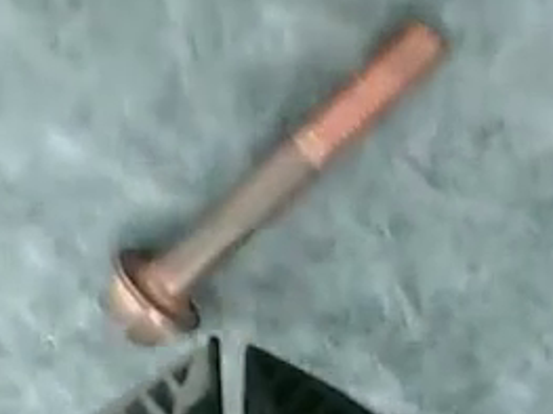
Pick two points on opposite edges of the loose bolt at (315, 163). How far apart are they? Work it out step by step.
Real span: about 7.4 cm
Edges: (121, 320), (443, 60)
Span in the image = sqrt((443 - 121)^2 + (320 - 60)^2) = 414 px
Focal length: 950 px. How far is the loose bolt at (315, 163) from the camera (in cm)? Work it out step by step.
Distance = focal length * real span / span in the image = 950 * 7.4 / 414 = 17.0 cm
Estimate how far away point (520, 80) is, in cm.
16.6
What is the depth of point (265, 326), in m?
0.185
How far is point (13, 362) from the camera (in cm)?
18.8
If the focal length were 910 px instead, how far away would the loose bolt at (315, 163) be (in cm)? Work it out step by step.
Distance = focal length * real span / span in the image = 910 * 7.4 / 414 = 16.3 cm
